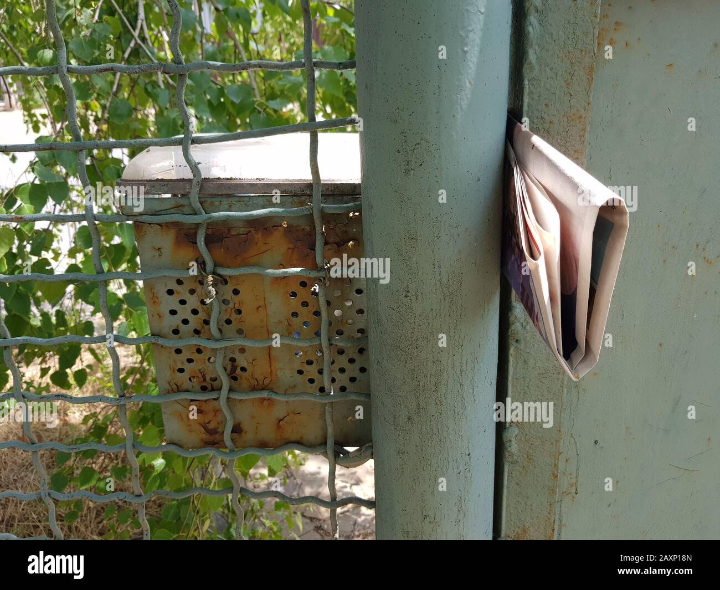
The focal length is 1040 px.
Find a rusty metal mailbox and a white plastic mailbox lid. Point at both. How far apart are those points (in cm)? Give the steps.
Rusty metal mailbox: pixel (254, 291), depth: about 110.5 cm
White plastic mailbox lid: pixel (253, 160), depth: about 110.8 cm
Difference across the image: about 14.0 cm
Depth difference = 110.8 - 110.5 = 0.3 cm
Total distance = sqrt(difference across the image^2 + depth difference^2) = sqrt(14.0^2 + 0.3^2) = 14.0 cm
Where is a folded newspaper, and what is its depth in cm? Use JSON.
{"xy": [559, 246], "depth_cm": 90.9}
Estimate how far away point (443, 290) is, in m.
0.999
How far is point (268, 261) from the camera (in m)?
1.092
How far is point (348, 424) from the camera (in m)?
1.164
